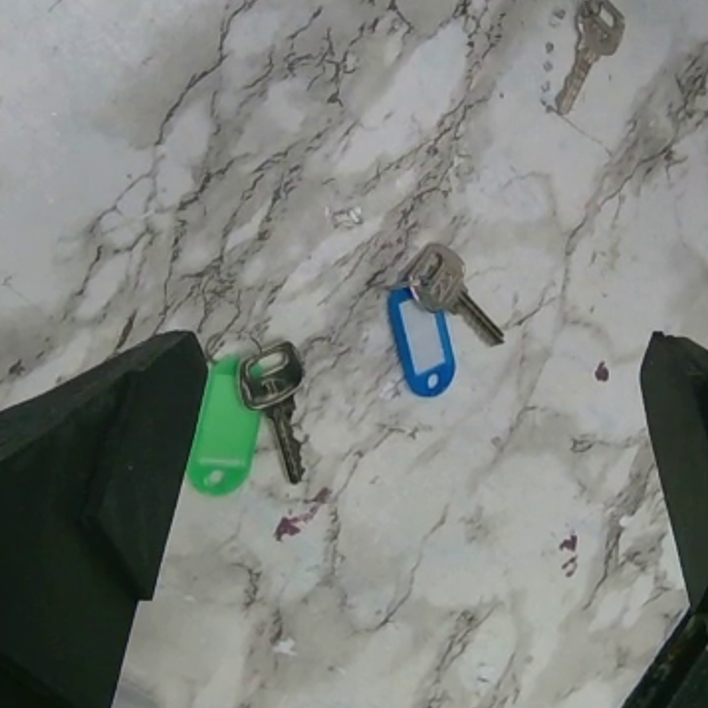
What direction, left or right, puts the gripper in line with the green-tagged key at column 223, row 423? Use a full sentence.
The green-tagged key at column 223, row 423 is positioned to the gripper's left.
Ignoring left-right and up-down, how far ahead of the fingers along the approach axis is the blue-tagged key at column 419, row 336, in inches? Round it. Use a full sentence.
Counting only the direction the gripper points, the blue-tagged key at column 419, row 336 is ahead of the jaw tips by 3 in.
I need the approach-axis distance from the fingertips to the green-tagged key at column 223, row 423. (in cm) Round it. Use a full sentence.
The approach depth from the fingertips to the green-tagged key at column 223, row 423 is about 5 cm.
